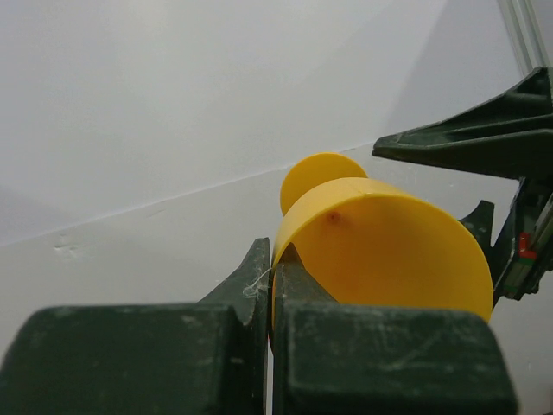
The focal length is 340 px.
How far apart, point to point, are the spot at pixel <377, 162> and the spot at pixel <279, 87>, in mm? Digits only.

196

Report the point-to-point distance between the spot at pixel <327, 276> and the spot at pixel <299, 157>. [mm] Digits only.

362

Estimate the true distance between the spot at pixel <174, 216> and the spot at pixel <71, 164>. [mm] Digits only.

154

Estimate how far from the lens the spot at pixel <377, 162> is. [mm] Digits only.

548

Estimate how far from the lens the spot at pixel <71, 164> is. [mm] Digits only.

454

